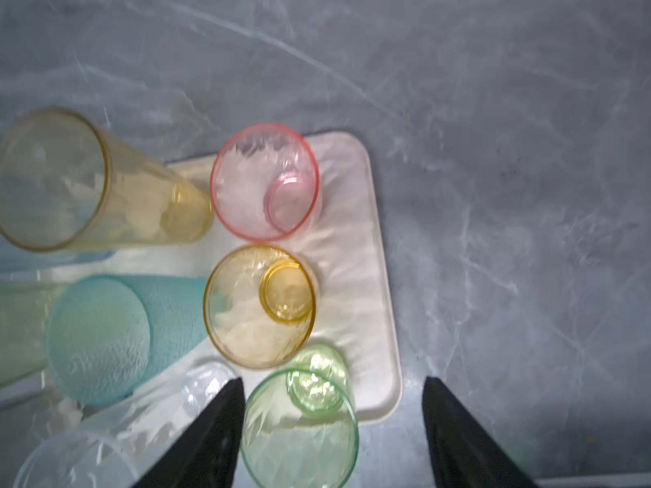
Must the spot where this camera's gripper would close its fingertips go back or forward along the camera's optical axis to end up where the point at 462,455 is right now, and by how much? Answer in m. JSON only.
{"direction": "back", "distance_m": 0.028}

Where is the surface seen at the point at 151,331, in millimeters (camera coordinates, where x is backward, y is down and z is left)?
(-184, 54, 114)

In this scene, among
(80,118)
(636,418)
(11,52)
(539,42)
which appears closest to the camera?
(80,118)

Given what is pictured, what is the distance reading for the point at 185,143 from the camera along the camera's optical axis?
0.316 meters

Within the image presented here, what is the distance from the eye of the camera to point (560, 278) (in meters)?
0.258

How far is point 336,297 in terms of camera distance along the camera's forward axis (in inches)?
11.06

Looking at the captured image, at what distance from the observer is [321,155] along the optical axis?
11.44 inches

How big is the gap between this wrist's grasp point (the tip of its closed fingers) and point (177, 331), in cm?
15.9

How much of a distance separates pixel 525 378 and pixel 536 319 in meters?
0.052

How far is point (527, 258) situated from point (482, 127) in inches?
5.13

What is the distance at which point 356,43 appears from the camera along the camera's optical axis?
0.297 m

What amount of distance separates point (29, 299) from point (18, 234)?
8.5 centimetres

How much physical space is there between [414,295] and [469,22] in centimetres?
27.7

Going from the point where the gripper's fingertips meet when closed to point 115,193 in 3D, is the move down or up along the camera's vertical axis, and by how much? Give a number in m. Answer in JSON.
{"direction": "up", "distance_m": 0.077}

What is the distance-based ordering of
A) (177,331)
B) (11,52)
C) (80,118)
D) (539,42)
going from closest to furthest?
(80,118) < (177,331) < (539,42) < (11,52)

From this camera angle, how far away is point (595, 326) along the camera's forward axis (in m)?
0.252

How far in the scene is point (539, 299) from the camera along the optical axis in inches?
10.22

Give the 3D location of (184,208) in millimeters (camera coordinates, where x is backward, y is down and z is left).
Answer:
(-248, -31, 127)

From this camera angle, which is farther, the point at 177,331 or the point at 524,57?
the point at 524,57

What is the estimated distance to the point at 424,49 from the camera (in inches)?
11.29

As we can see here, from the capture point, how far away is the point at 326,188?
0.945 feet

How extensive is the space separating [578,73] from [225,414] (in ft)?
1.306

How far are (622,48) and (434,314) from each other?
1.033 feet

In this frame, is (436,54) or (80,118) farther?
(436,54)

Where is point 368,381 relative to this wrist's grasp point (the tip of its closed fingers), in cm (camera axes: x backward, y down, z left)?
(-17.7, 7.9, -4.2)

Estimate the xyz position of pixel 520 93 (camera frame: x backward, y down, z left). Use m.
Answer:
(-0.272, -0.145, -0.200)

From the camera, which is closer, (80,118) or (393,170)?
(80,118)
